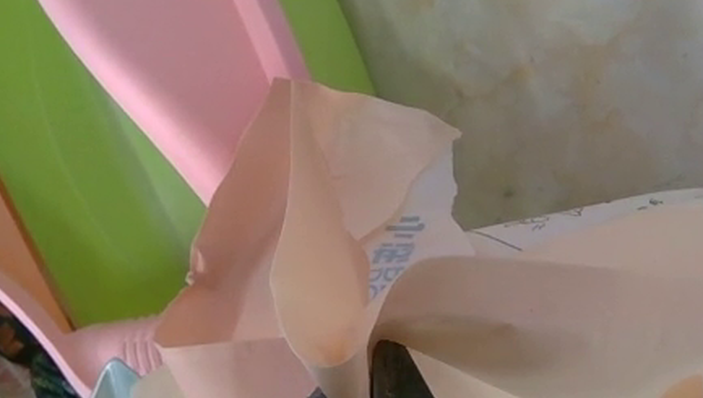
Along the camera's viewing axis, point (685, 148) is 11 inches out.
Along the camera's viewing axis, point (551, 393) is 6 inches out.
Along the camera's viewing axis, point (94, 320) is 18 inches out.
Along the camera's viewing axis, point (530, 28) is 12 inches out.
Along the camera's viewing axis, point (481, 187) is 13 inches out.
